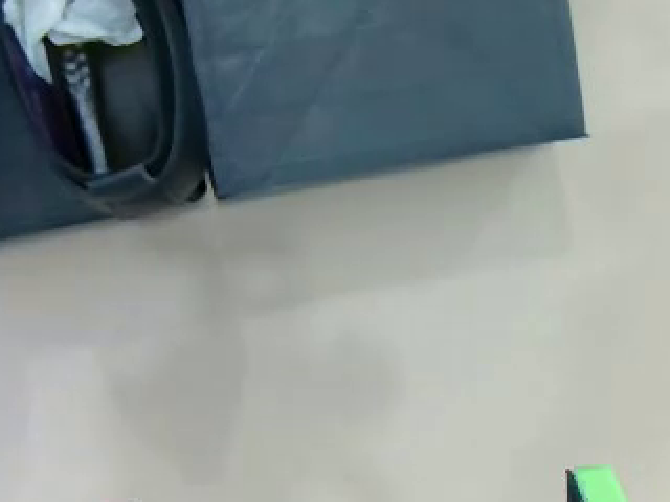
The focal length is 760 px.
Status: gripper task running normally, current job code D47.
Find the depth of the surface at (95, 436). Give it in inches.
17.4 in
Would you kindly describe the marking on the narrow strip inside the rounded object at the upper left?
Mottled black and white
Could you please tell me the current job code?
The current job code is D47.
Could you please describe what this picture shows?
A pale, smooth surface is seen with dark blue-grey, straight-edged objects along the top, a rounded black item holding crumpled white material at the upper left, and a small green-topped item at the bottom right.
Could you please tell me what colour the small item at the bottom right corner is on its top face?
Bright green
